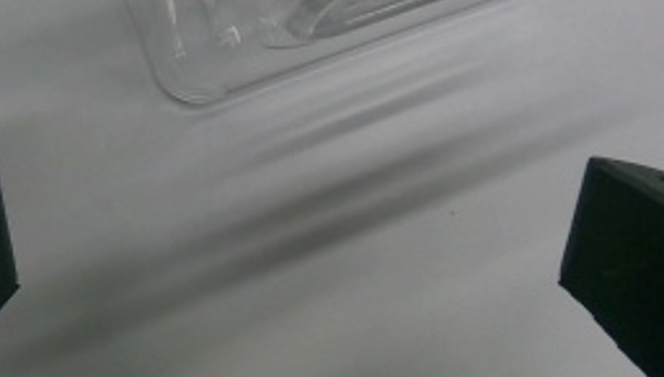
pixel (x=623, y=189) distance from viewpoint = 8 centimetres.
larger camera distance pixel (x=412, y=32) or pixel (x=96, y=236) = Pixel (x=412, y=32).
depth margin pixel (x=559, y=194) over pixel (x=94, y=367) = 3 centimetres.
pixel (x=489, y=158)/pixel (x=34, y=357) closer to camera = Pixel (x=34, y=357).
